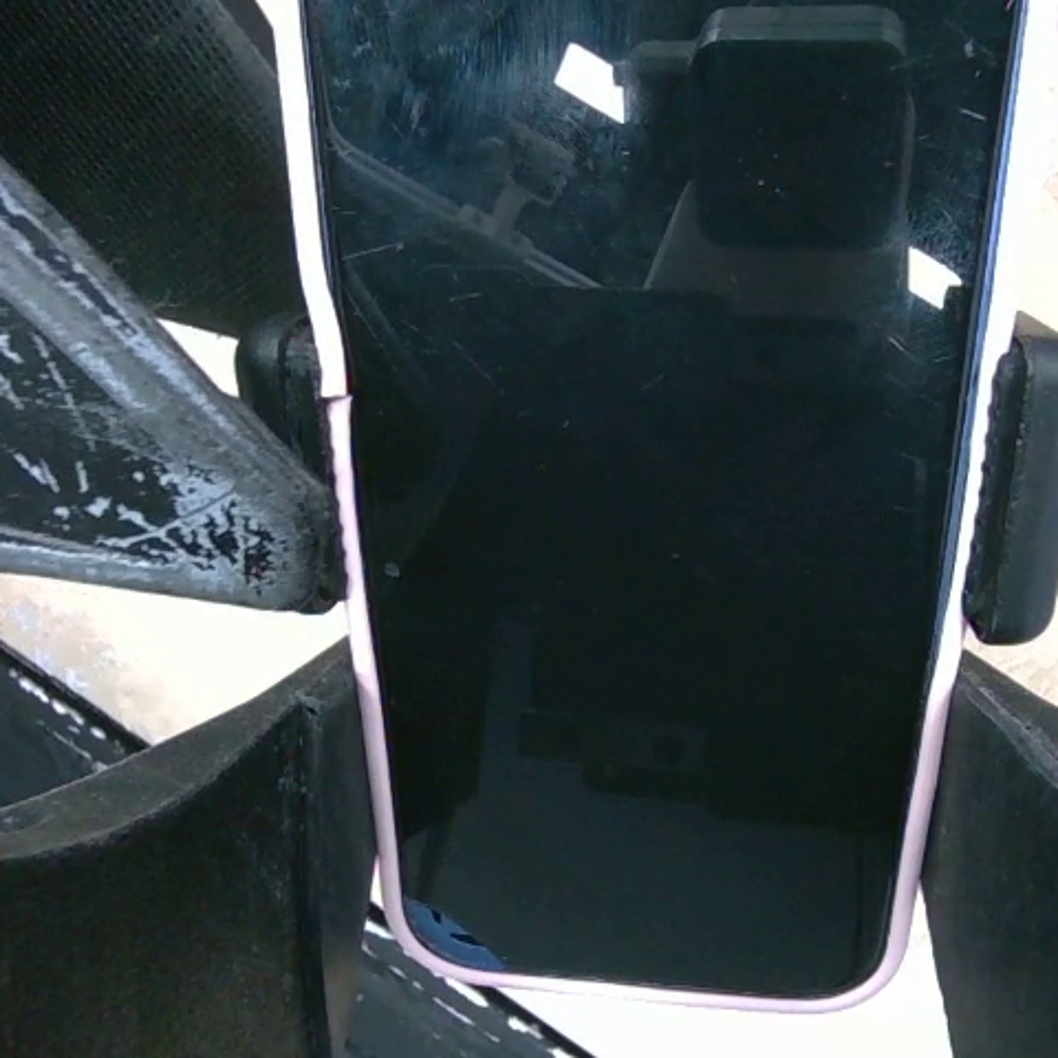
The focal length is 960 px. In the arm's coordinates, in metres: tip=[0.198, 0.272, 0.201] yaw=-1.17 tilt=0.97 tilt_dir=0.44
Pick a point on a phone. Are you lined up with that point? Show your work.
Phone: pixel (644, 199)
Spot straight below the gripper: (648, 642)
Gap right in the image ≈ 0.003 m
Gap up in the image ≈ 0.048 m
Image right, in the arm's axes = (cos(yaw), sin(yaw)) = (cos(-1.17), sin(-1.17)) = (0.390, -0.921)
Image up, in the arm's axes = (-sin(yaw), cos(yaw)) = (0.921, 0.390)
Move = gap right · image right + gap up · image up = 0.003 · (0.390, -0.921) + 0.048 · (0.921, 0.390) = (0.045, 0.016) m
Goal = tip + move = (0.198, 0.272) + (0.045, 0.016) = (0.243, 0.288) m
Distance to move = √(0.045² + 0.016²) = 0.048 m
Lined up (within 0.02 m)? 0.048 ≥ 0.02, so no
